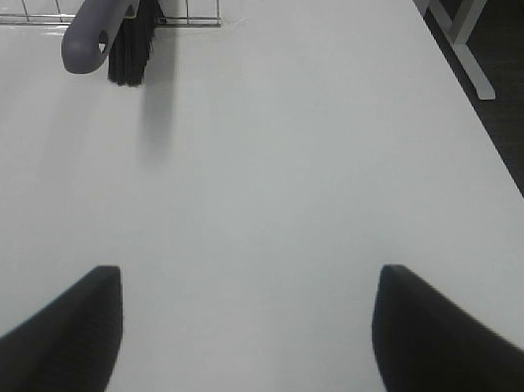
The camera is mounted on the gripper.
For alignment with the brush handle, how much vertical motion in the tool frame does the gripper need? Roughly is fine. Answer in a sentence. In the tool frame, the brush handle's up/down displacement from the approach line is 61 mm up.
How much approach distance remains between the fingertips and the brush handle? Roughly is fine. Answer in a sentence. The along-axis distance from the fingertips to the brush handle works out to 268 mm.
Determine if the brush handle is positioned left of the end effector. Yes
